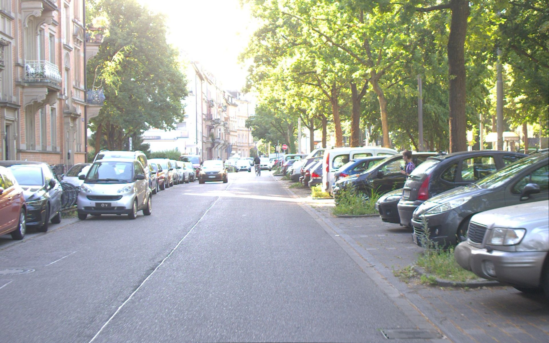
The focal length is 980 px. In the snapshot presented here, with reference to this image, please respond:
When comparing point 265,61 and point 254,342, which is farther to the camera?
point 265,61

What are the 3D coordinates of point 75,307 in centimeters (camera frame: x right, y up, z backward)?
(-204, -143, -1012)

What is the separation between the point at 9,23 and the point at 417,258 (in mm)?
28645

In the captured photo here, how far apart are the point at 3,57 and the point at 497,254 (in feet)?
92.1

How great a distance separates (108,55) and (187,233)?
52.8m

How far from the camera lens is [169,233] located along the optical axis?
65.6ft

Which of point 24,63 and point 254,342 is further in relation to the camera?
point 24,63

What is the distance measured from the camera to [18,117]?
39709mm

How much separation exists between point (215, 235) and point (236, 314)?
9.59 metres

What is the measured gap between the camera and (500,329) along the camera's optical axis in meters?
8.53

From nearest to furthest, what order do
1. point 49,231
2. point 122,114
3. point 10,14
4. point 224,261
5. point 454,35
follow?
point 224,261 < point 49,231 < point 454,35 < point 10,14 < point 122,114

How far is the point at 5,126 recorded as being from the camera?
38027mm

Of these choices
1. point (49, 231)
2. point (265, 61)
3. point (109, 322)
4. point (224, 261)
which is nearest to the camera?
point (109, 322)

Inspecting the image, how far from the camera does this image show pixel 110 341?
820 cm

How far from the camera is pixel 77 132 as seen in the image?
50992 millimetres

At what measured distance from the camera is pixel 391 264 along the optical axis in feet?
45.0

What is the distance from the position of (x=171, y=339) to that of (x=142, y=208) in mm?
16945

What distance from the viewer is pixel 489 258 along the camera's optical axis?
29.9 ft

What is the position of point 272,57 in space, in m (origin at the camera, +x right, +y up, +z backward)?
(-0.03, 6.56, -58.45)

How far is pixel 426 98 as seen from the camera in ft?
206

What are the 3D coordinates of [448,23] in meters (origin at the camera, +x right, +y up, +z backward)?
(5.22, 4.29, -29.15)

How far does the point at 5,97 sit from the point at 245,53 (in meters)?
14.7

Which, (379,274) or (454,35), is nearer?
(379,274)
